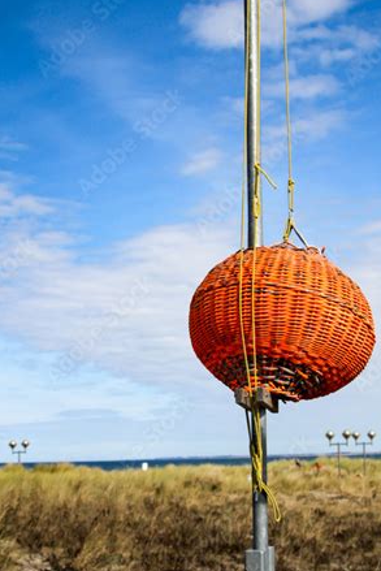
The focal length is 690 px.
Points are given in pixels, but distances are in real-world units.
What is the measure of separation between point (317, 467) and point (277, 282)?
90.6ft

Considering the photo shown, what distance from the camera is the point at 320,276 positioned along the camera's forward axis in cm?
311

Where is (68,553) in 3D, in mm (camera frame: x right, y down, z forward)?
(-1668, 3656, 9208)

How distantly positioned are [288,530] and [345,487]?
32.1 ft

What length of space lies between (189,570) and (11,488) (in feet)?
25.3

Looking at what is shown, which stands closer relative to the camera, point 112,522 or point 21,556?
point 21,556

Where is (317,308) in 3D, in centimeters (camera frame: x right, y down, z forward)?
(56, 10, 304)

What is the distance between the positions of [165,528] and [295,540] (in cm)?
209

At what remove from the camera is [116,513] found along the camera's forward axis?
40.8 feet

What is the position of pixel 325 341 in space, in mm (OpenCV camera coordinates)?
(597, 249, 3059)

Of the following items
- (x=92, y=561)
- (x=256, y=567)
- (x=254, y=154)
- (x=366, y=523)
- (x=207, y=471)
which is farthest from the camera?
(x=207, y=471)

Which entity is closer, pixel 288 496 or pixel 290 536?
pixel 290 536

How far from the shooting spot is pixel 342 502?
1699 centimetres

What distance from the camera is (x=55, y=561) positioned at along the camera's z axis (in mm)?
8666

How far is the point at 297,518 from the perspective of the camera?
13295 mm

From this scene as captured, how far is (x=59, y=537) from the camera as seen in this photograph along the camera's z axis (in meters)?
9.98

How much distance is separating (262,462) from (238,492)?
52.4 feet

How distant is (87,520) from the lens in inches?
438

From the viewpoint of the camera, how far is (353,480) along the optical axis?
22.9m

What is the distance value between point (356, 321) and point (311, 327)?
0.94 feet

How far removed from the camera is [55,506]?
12610mm

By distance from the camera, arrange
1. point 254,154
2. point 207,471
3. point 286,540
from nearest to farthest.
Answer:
1. point 254,154
2. point 286,540
3. point 207,471

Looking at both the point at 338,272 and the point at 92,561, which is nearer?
the point at 338,272
